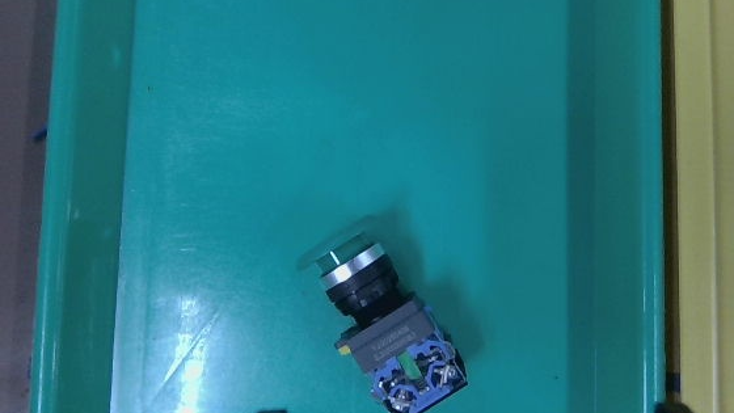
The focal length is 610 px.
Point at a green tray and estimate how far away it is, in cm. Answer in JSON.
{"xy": [292, 64], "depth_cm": 27.5}
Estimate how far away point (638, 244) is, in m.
0.244
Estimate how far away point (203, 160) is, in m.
0.272
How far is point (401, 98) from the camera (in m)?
0.273
